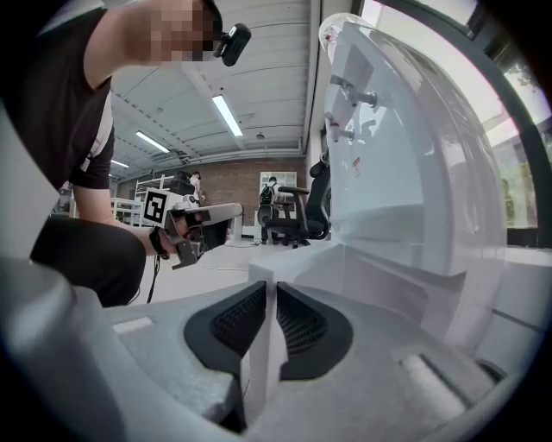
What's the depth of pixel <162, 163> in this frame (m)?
3.76 m.

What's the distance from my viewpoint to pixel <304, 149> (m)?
3.31 m.

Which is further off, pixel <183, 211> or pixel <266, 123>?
Pixel <266, 123>.

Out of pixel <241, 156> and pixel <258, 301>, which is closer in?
Pixel <258, 301>.

